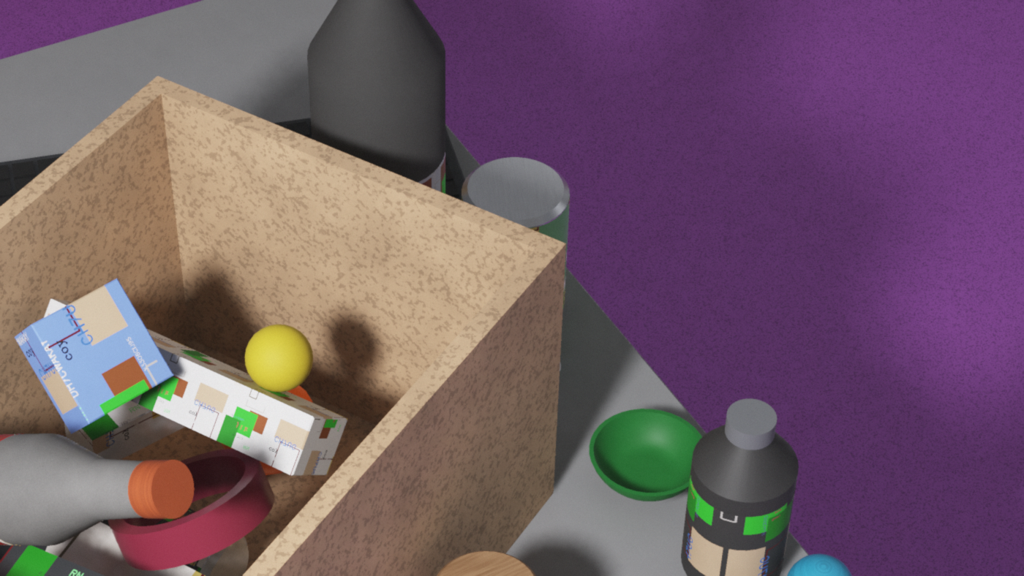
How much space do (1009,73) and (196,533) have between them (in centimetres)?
184.3

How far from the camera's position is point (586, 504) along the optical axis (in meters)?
1.393

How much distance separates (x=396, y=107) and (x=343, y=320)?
0.148m

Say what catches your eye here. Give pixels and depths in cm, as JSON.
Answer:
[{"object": "bottle", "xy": [80, 489], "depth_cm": 110.3}]

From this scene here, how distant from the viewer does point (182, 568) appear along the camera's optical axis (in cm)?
123.7

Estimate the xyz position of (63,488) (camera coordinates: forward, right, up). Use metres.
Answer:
(1.107, -0.233, -0.104)

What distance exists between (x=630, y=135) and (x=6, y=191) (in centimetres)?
121.6

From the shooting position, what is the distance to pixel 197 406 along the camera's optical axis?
1.246 meters

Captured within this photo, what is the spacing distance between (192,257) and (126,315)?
214 millimetres

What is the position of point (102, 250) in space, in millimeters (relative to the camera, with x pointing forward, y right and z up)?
(1352, -260, 24)

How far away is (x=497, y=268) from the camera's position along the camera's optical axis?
127.4 centimetres

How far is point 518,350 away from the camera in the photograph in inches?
49.07

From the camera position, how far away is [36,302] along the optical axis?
4.295 feet

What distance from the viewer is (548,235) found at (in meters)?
1.444

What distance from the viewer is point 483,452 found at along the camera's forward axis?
1259 mm

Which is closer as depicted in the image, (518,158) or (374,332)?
(374,332)

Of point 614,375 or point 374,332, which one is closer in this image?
point 374,332

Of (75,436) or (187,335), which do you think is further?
(187,335)
